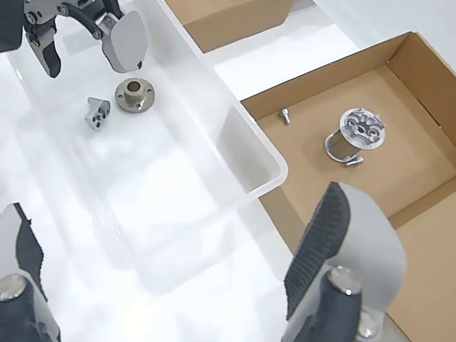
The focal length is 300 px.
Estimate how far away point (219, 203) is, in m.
0.376
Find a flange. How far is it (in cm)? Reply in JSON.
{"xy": [135, 96], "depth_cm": 40.2}
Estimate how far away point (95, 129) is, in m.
0.398
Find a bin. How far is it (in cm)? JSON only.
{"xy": [254, 138], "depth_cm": 32.7}
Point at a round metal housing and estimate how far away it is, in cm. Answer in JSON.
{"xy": [356, 134], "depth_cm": 36.7}
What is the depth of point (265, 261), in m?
0.355
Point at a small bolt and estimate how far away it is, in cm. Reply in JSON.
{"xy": [286, 115], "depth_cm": 42.2}
